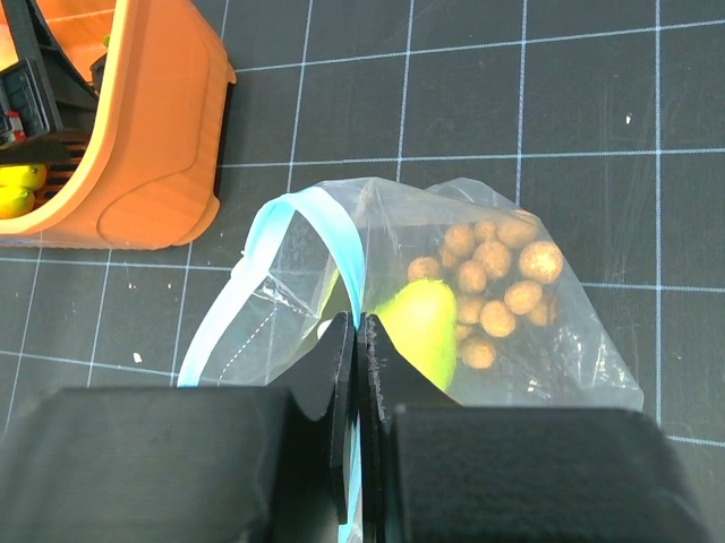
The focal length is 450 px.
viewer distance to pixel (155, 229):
39 centimeters
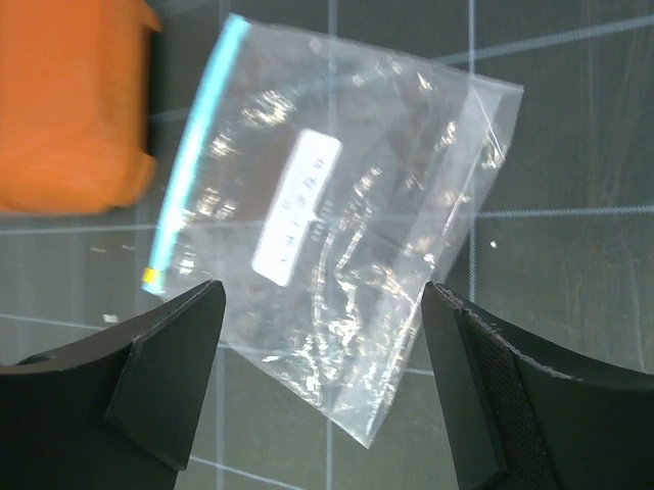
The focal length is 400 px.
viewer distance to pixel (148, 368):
9 centimeters
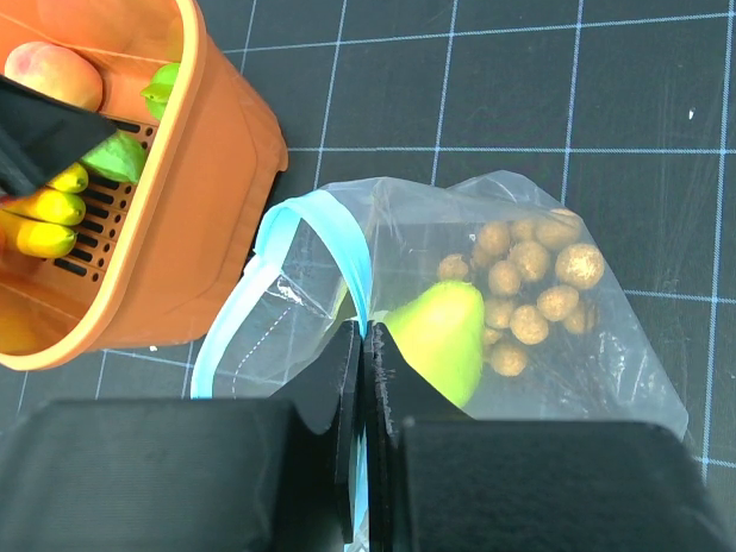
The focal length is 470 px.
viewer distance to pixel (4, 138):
25 centimeters
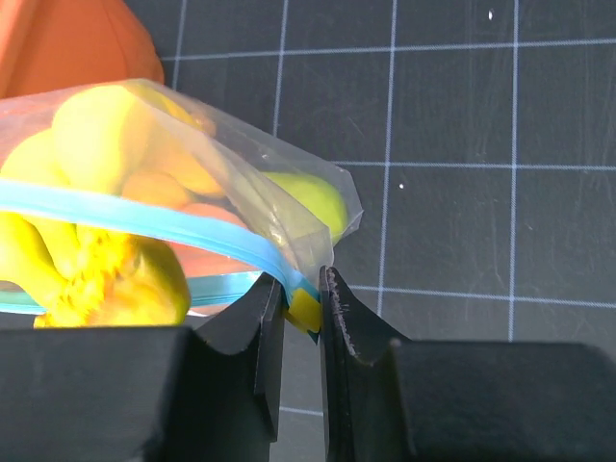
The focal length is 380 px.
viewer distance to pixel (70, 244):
14 centimeters
